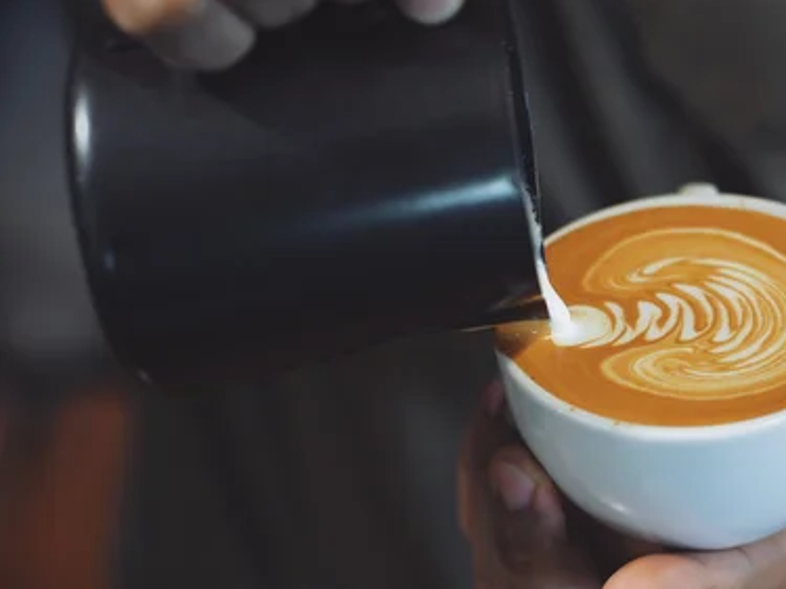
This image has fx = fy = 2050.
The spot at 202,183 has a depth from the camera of 48.9 centimeters.
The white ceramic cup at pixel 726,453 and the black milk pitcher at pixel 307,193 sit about 11.8 centimeters from each other.
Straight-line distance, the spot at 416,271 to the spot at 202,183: 5.5 centimeters.
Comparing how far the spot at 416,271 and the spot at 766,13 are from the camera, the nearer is the spot at 416,271.
